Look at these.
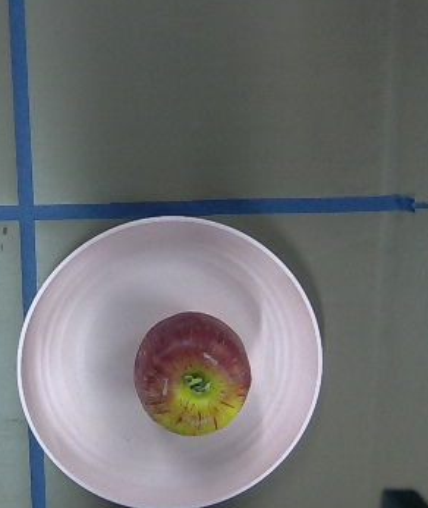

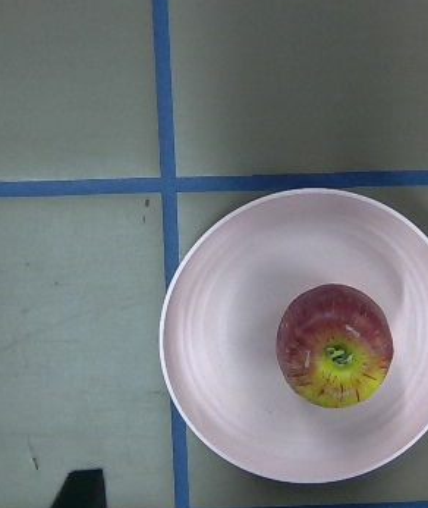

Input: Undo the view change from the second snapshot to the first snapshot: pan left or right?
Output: Left.
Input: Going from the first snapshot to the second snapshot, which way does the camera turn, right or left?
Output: Left.
